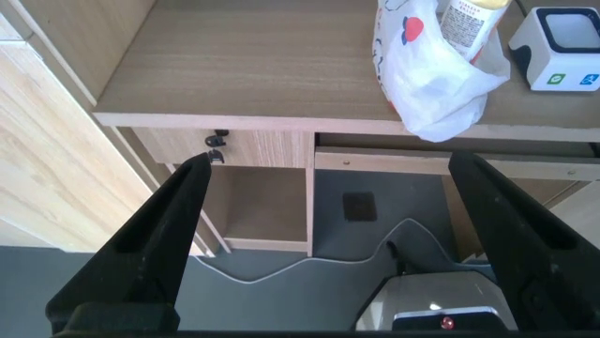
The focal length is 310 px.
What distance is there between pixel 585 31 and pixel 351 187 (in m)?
0.774

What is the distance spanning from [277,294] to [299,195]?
308 millimetres

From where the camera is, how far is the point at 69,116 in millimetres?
436

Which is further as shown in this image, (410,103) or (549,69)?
(549,69)

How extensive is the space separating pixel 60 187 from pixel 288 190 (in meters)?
0.593

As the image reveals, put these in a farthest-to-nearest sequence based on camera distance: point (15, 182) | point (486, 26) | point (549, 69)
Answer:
point (15, 182)
point (549, 69)
point (486, 26)

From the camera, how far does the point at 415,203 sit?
1085 millimetres

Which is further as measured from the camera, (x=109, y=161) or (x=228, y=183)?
(x=228, y=183)

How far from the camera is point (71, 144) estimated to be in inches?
19.33

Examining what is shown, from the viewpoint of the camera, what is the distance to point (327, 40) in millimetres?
497

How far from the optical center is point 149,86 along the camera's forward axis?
1.467ft

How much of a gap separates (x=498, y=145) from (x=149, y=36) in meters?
0.600

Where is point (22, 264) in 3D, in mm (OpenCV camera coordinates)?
(-904, 285, 1008)

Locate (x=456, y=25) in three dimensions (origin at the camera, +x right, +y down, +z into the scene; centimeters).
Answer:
(18.9, -18.0, 36.5)

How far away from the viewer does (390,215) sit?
1.061m

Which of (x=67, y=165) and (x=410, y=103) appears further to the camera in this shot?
(x=67, y=165)

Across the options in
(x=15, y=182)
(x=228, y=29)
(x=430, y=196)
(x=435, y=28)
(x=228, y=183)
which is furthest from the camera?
(x=430, y=196)

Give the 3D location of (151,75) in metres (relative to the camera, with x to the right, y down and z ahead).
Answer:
(-0.221, -0.152, 0.461)

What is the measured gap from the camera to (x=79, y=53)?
40.1 centimetres

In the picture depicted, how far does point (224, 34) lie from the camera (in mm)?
513

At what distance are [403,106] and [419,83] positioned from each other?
3.3 cm

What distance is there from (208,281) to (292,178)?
16.31 inches

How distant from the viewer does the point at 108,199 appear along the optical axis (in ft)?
2.143
